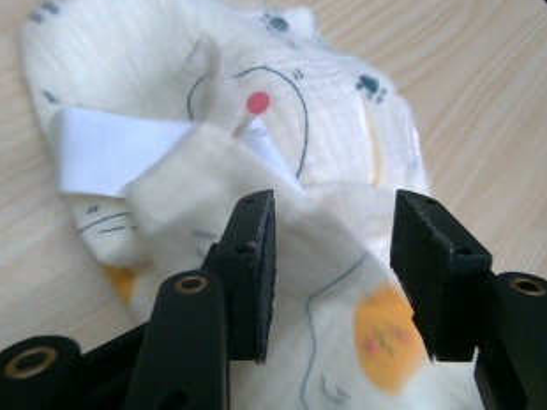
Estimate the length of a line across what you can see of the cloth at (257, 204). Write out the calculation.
Actual span ≈ 12.7 cm
Endpoints: (89, 244), (421, 167)
Span in pixels = √((421 − 89)² + (244 − 167)²) = 341 px
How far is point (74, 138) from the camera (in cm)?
12.2
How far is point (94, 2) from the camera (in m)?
0.154
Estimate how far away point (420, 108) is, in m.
0.213
